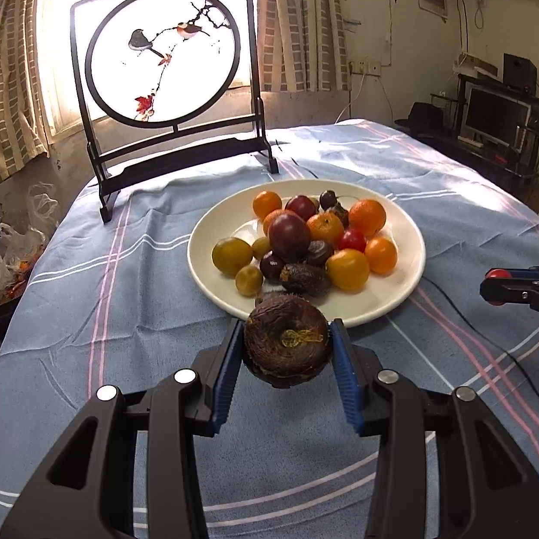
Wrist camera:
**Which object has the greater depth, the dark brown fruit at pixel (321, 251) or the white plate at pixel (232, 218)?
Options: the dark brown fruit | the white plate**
the white plate

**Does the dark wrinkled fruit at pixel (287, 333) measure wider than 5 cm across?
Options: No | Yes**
No

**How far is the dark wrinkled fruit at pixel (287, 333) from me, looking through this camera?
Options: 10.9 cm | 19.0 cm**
10.9 cm

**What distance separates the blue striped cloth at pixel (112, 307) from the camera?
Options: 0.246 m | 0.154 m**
0.246 m

